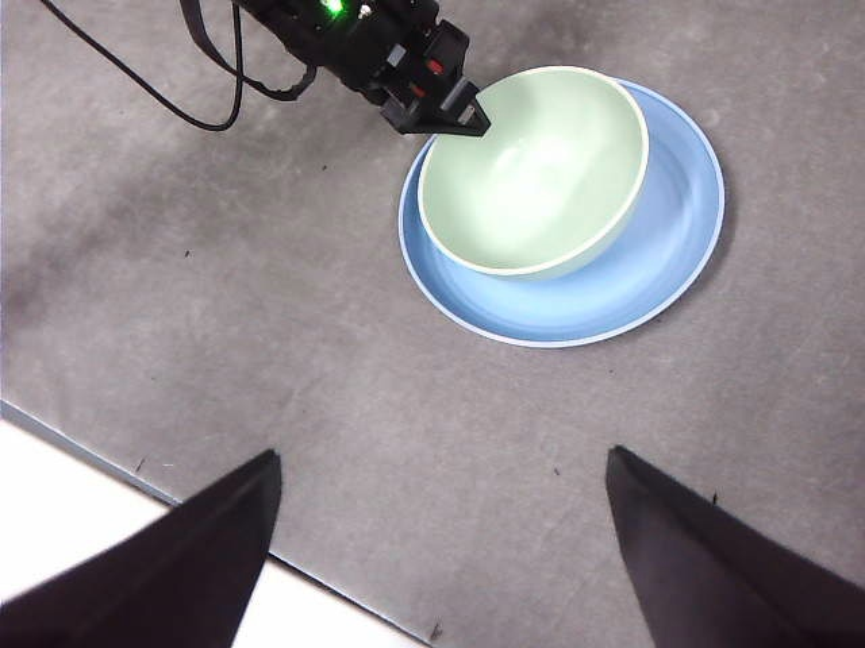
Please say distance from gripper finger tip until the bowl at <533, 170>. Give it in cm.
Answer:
The bowl at <533, 170> is located 32.2 centimeters from the end effector's fingertips.
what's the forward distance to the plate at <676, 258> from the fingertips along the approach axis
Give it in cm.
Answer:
The axial distance from the jaws to the plate at <676, 258> is 25.2 centimeters.
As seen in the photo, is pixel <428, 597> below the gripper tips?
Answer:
Yes.
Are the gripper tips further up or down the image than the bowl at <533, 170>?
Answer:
In the image, the gripper tips appear further down.
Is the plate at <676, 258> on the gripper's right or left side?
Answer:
From the hand's current position, the plate at <676, 258> is to the right.
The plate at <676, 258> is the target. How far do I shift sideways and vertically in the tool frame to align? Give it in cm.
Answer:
Aligning the claw with the plate at <676, 258> in the gripper's own frame takes 14.0 centimeters to the right and 2.5 centimeters down.
